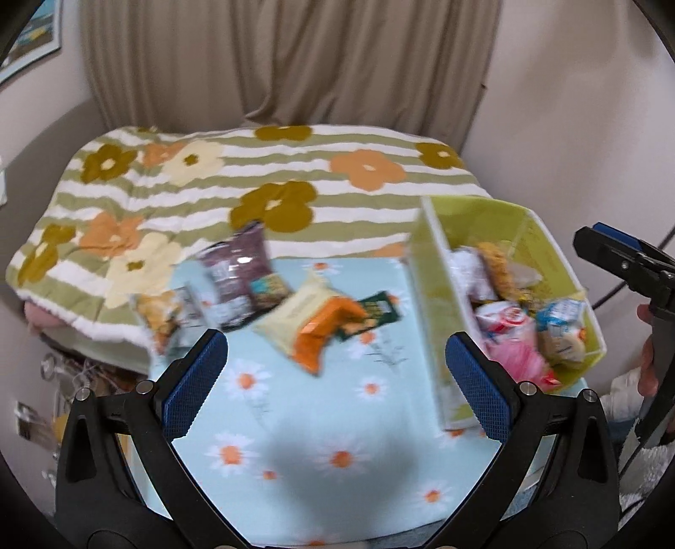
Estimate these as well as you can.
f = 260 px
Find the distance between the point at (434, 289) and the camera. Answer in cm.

approx. 31.3 cm

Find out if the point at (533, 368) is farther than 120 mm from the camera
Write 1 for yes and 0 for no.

1

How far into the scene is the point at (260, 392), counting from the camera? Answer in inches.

approx. 11.2 in

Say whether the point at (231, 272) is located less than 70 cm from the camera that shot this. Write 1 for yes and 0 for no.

1

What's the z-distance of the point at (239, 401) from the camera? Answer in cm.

approx. 27.3 cm

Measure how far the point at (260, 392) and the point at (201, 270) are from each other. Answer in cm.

approx. 22.5 cm

